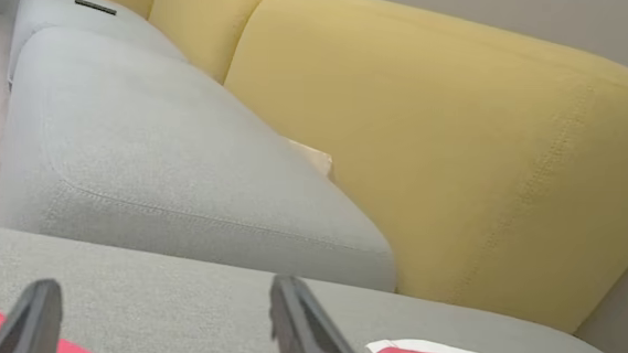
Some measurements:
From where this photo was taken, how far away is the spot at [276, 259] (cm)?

72.2 cm.

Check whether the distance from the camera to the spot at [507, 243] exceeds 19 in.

Yes.

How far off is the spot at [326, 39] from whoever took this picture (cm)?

130.4 cm.

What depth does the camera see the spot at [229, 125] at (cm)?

103.9 cm.

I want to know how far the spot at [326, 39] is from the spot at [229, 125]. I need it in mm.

380 mm.

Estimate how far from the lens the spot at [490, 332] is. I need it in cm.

60.2 cm.

